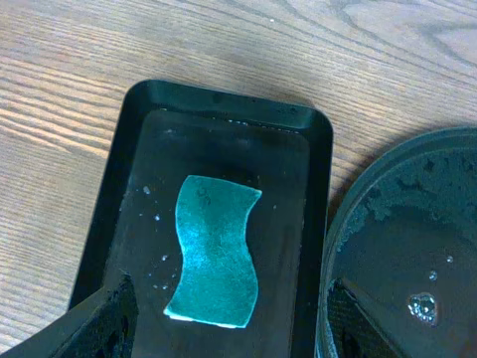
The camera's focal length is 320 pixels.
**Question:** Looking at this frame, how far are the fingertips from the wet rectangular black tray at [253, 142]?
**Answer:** 23.5 cm

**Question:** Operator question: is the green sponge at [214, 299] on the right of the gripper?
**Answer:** no

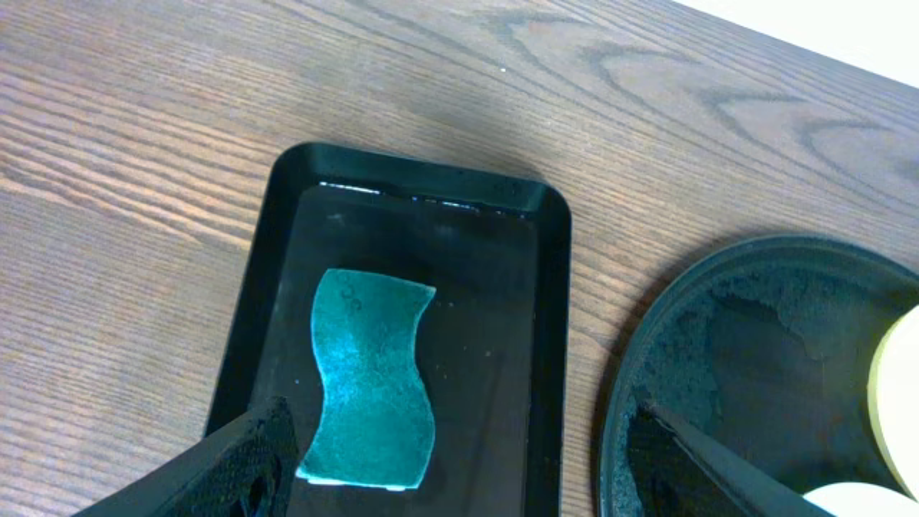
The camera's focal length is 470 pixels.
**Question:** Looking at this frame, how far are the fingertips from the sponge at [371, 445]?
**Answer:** 17.4 cm

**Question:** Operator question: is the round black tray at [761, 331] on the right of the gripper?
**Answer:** yes

